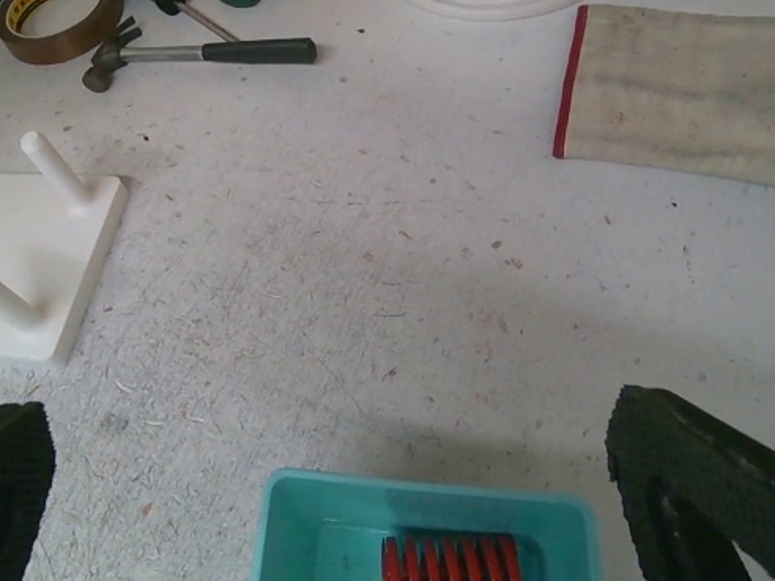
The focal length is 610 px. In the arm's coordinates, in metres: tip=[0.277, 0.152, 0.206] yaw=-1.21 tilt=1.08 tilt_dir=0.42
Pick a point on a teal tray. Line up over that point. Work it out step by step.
Teal tray: at (325, 523)
Spot straight below the gripper: (378, 553)
Gap right in the picture ≈ -0.023 m
Gap up in the picture ≈ 0.014 m
Picture right, in the arm's axes = (cos(yaw), sin(yaw)) = (cos(-1.21), sin(-1.21)) = (0.353, -0.936)
Picture up, in the arm's axes = (-sin(yaw), cos(yaw)) = (0.936, 0.353)
Move = gap right × picture right + gap up × picture up = -0.023 × (0.353, -0.936) + 0.014 × (0.936, 0.353) = (0.005, 0.026) m
New position = tip + move = (0.277, 0.152) + (0.005, 0.026) = (0.282, 0.178) m
Length of the move = √(0.005² + 0.026²) = 0.026 m
Lined up already (within 0.02 m)? 0.026 ≥ 0.02, so no
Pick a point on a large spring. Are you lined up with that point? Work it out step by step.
Large spring: at (468, 564)
Spot straight below the gripper: (378, 553)
Gap right in the picture ≈ 0.033 m
Gap up in the picture ≈ -0.004 m
Picture right, in the arm's axes = (cos(yaw), sin(yaw)) = (cos(-1.21), sin(-1.21)) = (0.353, -0.936)
Picture up, in the arm's axes = (-sin(yaw), cos(yaw)) = (0.936, 0.353)
Move = gap right × picture right + gap up × picture up = 0.033 × (0.353, -0.936) + (-0.004) × (0.936, 0.353) = (0.008, -0.032) m
New position = tip + move = (0.277, 0.152) + (0.008, -0.032) = (0.285, 0.120) m
Length of the move = √(0.008² + (-0.032)²) = 0.033 m
Lined up (within 0.02 m)? 0.033 ≥ 0.02, so no
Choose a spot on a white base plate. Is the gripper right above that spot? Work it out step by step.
White base plate: at (7, 224)
Spot straight below the gripper: (378, 553)
Gap right in the picture ≈ -0.223 m
Gap up in the picture ≈ 0.187 m
Picture right, in the arm's axes = (cos(yaw), sin(yaw)) = (cos(-1.21), sin(-1.21)) = (0.353, -0.936)
Picture up, in the arm's axes = (-sin(yaw), cos(yaw)) = (0.936, 0.353)
Move = gap right × picture right + gap up × picture up = -0.223 × (0.353, -0.936) + 0.187 × (0.936, 0.353) = (0.096, 0.275) m
New position = tip + move = (0.277, 0.152) + (0.096, 0.275) = (0.373, 0.427) m
Length of the move = √(0.096² + 0.275²) = 0.291 m
Lined up (within 0.02 m)? 0.291 ≥ 0.02, so no
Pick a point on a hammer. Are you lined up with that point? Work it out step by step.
Hammer: at (115, 52)
Spot straight below the gripper: (378, 553)
Gap right in the picture ≈ -0.173 m
Gap up in the picture ≈ 0.324 m
Picture right, in the arm's axes = (cos(yaw), sin(yaw)) = (cos(-1.21), sin(-1.21)) = (0.353, -0.936)
Picture up, in the arm's axes = (-sin(yaw), cos(yaw)) = (0.936, 0.353)
Move = gap right × picture right + gap up × picture up = -0.173 × (0.353, -0.936) + 0.324 × (0.936, 0.353) = (0.242, 0.276) m
New position = tip + move = (0.277, 0.152) + (0.242, 0.276) = (0.519, 0.428) m
Length of the move = √(0.242² + 0.276²) = 0.367 m
Lined up (within 0.02 m)? 0.367 ≥ 0.02, so no
